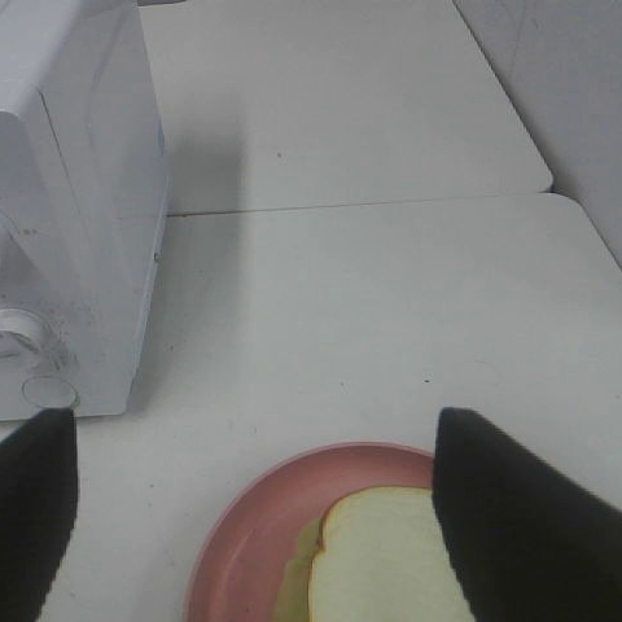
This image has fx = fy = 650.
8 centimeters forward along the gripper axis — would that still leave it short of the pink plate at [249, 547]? yes
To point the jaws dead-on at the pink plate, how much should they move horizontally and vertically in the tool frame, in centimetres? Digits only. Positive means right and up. (+0.0, -21.0)
